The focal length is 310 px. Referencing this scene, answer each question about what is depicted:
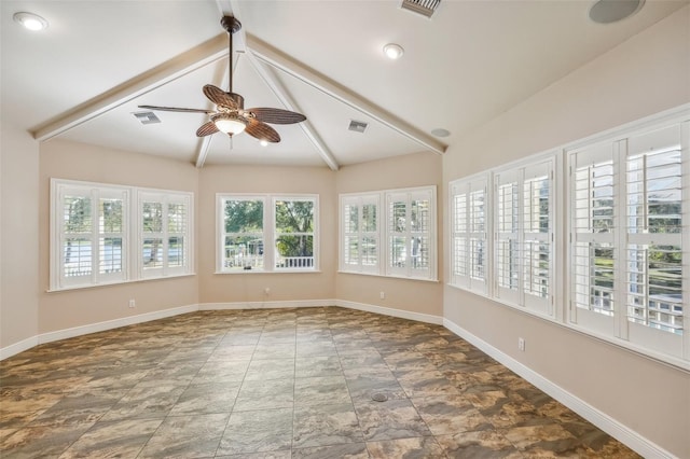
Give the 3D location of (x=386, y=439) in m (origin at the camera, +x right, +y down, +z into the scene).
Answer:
(0.31, 1.57, 2.30)

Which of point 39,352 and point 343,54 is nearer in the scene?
point 343,54

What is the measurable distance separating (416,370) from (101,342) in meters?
4.34

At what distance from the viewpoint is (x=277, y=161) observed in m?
6.03

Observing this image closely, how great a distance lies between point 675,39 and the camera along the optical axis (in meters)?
1.96

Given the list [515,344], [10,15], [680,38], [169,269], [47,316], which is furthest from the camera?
[169,269]

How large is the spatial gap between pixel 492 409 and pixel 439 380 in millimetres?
597

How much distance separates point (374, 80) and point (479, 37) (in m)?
1.19

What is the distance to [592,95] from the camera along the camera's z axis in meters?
2.51

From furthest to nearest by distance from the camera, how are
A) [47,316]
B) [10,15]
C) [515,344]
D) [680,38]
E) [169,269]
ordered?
[169,269] → [47,316] → [515,344] → [10,15] → [680,38]

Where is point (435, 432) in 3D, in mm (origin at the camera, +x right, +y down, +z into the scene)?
(694, 1566, 2365)

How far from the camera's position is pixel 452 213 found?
4.74 m

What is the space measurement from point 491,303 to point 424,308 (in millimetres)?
1566

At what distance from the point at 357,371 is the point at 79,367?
3191mm

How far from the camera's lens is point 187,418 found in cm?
256

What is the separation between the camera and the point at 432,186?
5133 millimetres

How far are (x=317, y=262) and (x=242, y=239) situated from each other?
1596 mm

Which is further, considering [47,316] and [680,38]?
[47,316]

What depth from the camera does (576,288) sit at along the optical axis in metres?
2.66

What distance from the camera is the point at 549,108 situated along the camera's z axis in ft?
9.64

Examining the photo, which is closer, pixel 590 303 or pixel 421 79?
pixel 590 303

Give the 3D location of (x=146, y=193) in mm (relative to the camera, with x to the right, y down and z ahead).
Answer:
(-3474, -631, 5359)

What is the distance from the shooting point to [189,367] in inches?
139
